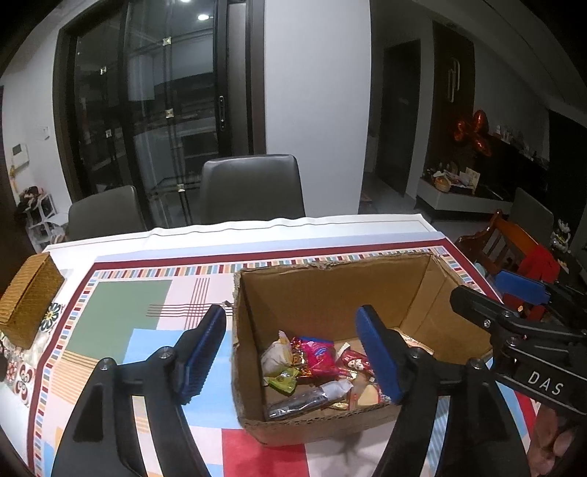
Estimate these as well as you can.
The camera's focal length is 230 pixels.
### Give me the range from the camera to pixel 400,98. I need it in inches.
87.5 in, roughly.

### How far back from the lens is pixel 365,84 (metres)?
Looks like 0.970 m.

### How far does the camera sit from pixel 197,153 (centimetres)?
Close to 123.8 cm.

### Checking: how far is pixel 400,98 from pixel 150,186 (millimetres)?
I get 3011 mm.

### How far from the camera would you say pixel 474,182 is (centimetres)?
Roughly 183.1 cm.

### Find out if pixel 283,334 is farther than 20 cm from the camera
Yes

